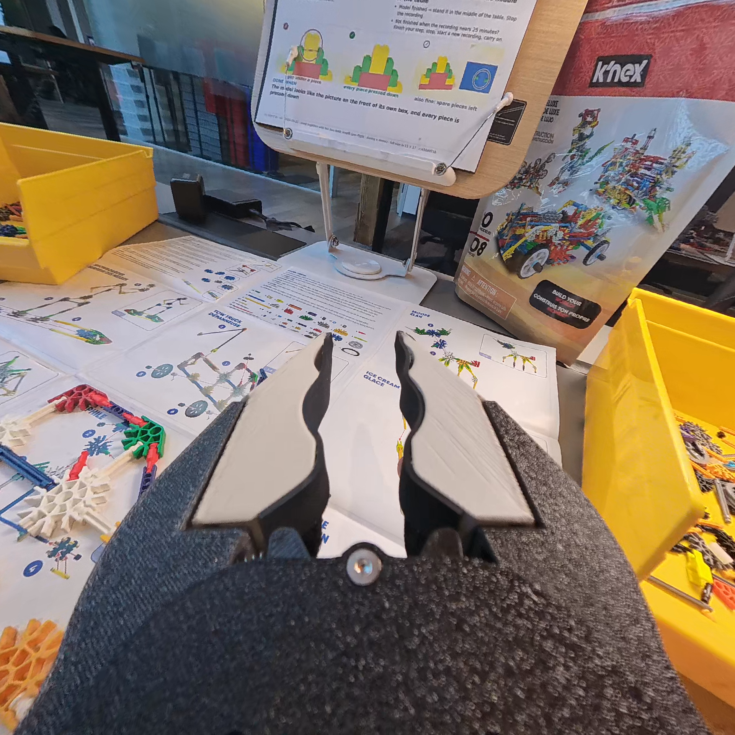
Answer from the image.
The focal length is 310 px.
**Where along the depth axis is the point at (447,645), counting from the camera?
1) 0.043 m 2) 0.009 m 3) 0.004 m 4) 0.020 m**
1)

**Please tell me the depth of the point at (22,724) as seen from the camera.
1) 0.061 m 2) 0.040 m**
2)

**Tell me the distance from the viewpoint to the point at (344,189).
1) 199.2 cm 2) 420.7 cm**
2)

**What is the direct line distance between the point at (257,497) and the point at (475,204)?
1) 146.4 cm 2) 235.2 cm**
2)

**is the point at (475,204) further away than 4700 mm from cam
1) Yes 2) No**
2)

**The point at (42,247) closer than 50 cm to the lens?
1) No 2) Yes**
2)

